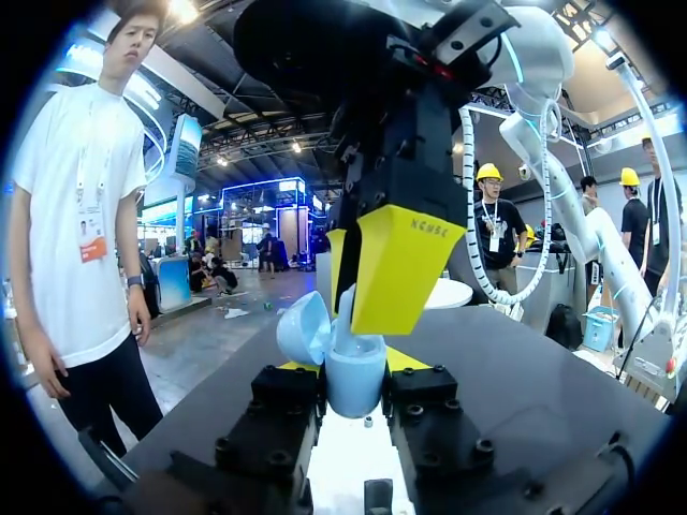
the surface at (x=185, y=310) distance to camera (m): 2.37
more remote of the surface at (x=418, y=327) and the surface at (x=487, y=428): surface at (x=418, y=327)
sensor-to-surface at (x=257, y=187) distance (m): 5.52
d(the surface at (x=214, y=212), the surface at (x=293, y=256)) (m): 2.75
